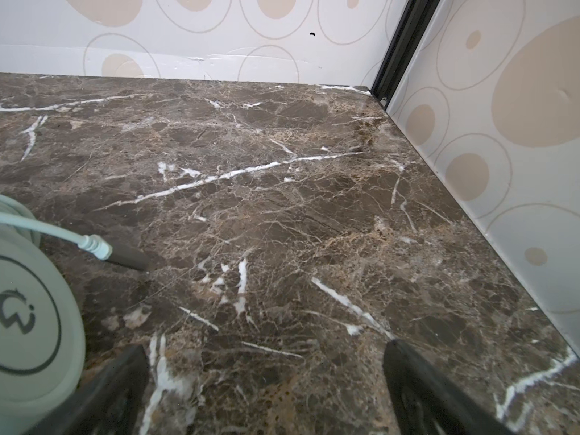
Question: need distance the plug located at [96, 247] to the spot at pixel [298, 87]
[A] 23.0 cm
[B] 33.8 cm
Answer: B

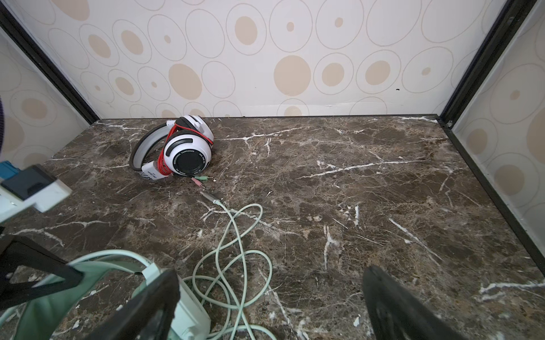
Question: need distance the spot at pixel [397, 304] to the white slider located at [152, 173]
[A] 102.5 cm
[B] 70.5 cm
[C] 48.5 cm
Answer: C

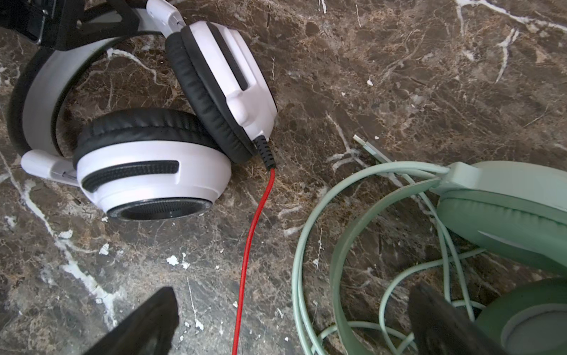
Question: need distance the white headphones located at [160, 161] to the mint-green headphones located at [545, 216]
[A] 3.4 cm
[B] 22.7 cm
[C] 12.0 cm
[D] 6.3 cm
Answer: B

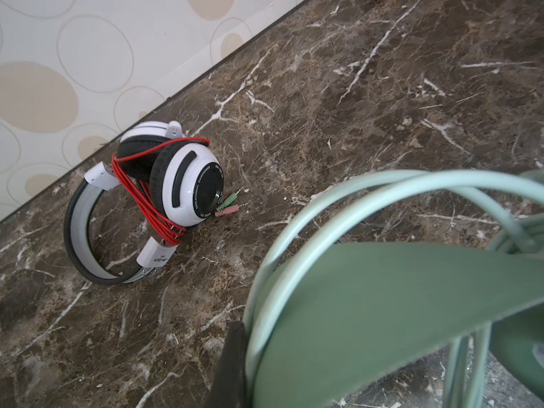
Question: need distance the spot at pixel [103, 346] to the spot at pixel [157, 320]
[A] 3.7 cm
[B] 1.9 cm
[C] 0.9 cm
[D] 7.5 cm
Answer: D

